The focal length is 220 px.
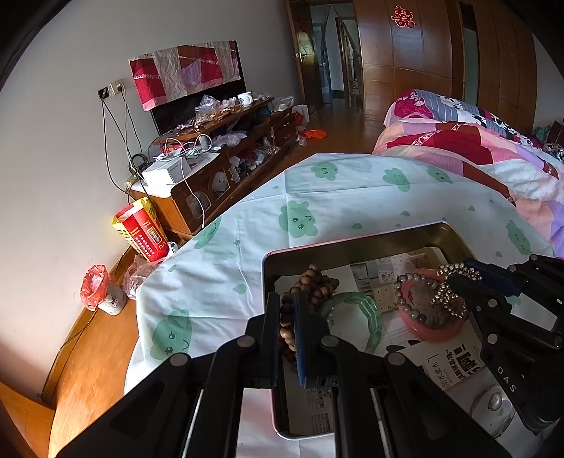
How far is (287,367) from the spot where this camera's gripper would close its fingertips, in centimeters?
7.1

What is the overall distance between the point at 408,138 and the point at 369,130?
1953 mm

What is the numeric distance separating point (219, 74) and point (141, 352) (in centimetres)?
169.5

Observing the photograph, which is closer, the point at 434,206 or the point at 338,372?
the point at 338,372

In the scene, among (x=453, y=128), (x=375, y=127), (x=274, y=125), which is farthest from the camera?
(x=375, y=127)

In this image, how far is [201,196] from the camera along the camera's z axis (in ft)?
3.487

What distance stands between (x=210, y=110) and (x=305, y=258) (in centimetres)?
128.5

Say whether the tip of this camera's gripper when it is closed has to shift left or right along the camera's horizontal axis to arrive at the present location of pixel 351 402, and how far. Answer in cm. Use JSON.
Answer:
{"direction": "right", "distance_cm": 2.0}

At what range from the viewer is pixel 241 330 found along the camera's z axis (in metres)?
0.185

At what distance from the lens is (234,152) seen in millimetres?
1228

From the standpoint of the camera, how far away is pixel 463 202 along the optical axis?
0.253 m

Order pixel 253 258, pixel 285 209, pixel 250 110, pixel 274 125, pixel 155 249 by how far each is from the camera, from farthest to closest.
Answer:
pixel 274 125
pixel 250 110
pixel 155 249
pixel 285 209
pixel 253 258

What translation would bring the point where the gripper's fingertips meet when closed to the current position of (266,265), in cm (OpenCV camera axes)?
(-1.5, -1.5, 5.9)

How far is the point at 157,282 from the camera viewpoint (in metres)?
0.234

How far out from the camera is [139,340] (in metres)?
0.188

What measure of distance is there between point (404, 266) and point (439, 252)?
0.170 feet

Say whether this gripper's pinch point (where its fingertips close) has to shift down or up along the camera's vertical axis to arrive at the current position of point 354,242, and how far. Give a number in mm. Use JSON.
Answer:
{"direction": "up", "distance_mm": 35}

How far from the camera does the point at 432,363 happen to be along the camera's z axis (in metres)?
0.132

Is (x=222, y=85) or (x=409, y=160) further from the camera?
(x=222, y=85)

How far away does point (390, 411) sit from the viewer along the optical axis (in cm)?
4.7

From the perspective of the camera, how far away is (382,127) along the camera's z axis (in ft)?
7.613

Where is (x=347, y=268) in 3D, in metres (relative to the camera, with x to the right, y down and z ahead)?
(0.066, 0.027, 0.218)

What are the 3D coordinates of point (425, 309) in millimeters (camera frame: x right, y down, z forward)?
(127, 59, 158)

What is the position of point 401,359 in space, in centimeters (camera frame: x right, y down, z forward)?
(4.3, 4.3, 6.3)

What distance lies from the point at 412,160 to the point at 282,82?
2493mm

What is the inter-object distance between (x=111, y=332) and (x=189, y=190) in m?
0.902

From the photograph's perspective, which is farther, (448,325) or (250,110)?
(250,110)
